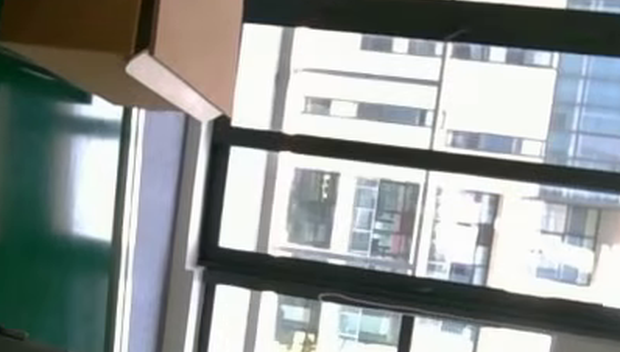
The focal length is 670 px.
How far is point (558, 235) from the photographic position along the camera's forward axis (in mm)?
2045

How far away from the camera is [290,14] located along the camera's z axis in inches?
89.06

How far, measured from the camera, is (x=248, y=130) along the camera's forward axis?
7.442 ft

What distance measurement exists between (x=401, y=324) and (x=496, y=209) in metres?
0.466

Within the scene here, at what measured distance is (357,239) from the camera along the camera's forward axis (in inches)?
85.23

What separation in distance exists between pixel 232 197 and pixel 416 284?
67.2cm

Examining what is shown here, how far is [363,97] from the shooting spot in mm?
2204

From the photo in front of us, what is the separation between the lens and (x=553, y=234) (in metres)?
2.048

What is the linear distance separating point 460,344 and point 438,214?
0.414 m

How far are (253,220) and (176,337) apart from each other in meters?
0.457

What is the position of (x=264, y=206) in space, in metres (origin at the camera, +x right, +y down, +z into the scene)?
(-0.154, 0.104, 2.235)

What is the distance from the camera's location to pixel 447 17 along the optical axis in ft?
7.101

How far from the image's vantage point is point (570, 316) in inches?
77.81

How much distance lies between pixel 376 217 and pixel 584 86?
74.0cm

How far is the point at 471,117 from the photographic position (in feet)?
6.994

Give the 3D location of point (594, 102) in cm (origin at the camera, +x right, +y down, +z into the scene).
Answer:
(85.3, -21.8, 206.4)

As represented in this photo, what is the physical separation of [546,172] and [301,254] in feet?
2.630

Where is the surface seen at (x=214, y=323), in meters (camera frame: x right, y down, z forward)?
(-0.327, 0.503, 2.245)
